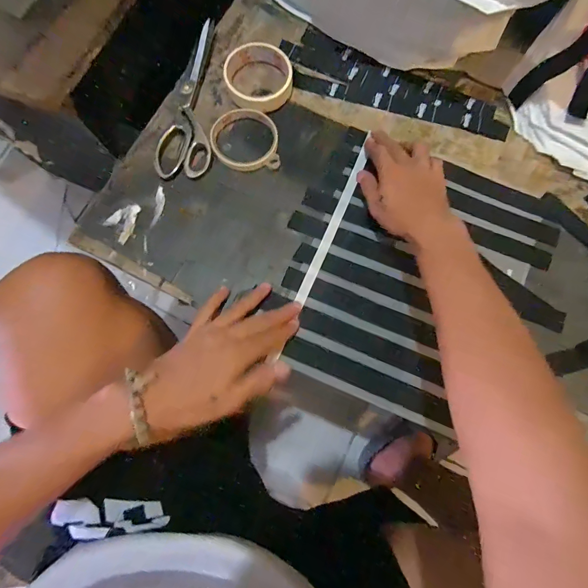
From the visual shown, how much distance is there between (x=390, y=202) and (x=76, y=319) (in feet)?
1.194

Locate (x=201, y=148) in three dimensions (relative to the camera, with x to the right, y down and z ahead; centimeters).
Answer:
(-11.9, -18.9, 44.6)

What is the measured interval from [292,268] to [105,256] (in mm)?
221

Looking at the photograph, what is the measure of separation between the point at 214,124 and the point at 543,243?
451 mm

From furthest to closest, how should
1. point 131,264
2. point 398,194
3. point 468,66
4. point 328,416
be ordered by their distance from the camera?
point 328,416 → point 468,66 → point 131,264 → point 398,194

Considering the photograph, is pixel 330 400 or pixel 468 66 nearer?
pixel 468 66

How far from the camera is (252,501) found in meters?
0.478

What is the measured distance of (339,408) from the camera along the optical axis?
0.754m

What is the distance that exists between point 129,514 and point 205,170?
39.7cm

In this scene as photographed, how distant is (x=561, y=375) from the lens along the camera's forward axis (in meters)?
0.385

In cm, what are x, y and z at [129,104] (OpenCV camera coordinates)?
(-25.0, -29.0, 52.9)

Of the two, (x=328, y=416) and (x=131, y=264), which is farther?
(x=328, y=416)

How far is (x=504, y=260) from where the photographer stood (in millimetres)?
418

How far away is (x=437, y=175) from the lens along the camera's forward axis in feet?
1.289

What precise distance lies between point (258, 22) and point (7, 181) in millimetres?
759

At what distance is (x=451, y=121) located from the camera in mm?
463

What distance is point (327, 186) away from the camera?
1.447ft

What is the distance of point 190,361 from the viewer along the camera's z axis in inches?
13.23

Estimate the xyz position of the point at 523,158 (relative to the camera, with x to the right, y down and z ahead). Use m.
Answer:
(0.307, -0.181, 0.447)

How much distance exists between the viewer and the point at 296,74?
472mm

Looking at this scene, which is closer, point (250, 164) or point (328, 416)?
point (250, 164)

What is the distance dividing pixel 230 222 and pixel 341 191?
5.74 inches

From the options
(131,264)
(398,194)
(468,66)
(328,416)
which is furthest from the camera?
(328,416)
